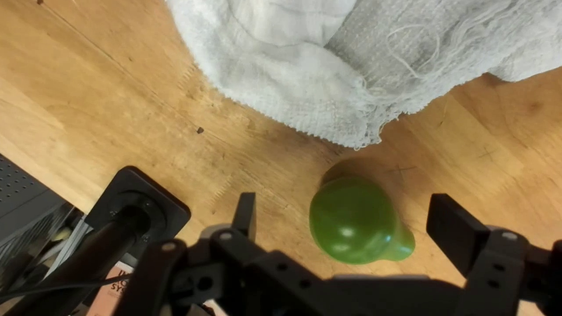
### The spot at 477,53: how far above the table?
~0.053 m

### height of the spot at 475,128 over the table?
~0.000 m

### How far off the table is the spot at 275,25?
~0.043 m

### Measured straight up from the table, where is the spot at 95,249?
~0.067 m

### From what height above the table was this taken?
~0.248 m

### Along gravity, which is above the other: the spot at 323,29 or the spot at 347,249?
the spot at 347,249

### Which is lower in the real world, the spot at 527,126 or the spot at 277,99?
the spot at 527,126

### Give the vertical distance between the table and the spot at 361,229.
~0.062 m

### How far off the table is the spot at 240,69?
~0.047 m

